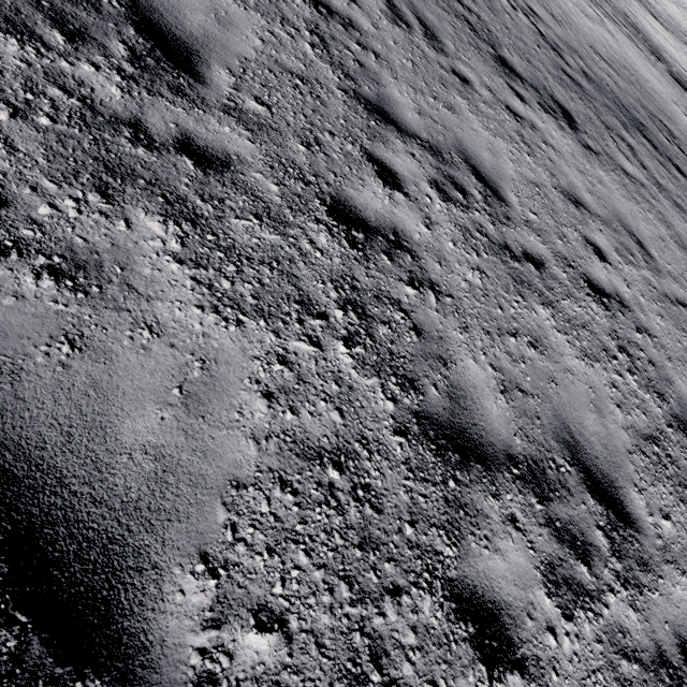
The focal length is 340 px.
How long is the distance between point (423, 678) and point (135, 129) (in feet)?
13.3

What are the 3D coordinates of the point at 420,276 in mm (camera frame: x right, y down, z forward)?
(755, -660, 3379)

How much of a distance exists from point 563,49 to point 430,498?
15491mm

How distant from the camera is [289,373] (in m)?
2.30

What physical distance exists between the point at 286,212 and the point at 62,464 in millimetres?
2287

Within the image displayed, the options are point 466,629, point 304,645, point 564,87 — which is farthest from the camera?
point 564,87

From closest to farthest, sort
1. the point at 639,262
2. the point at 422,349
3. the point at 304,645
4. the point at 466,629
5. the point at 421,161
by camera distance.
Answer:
the point at 304,645 < the point at 466,629 < the point at 422,349 < the point at 421,161 < the point at 639,262

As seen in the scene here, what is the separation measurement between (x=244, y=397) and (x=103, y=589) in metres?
1.05

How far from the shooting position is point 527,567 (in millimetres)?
2523

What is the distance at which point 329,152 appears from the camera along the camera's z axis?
3543 mm

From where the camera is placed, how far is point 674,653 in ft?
9.25

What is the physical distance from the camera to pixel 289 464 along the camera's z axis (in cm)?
205

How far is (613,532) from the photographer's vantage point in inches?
122

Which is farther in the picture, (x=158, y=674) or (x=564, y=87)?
(x=564, y=87)

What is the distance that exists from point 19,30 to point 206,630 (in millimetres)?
4045

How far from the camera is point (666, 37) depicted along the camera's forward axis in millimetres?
33594

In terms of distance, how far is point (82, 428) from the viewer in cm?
167

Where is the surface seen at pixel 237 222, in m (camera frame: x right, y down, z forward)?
(-0.81, -0.93, 2.63)

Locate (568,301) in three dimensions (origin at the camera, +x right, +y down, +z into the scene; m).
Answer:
(2.96, -0.56, 4.53)

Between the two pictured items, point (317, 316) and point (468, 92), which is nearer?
point (317, 316)

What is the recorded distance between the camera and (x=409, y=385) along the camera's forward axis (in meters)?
2.74

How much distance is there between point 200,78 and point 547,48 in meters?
12.4

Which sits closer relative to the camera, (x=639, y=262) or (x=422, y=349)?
(x=422, y=349)
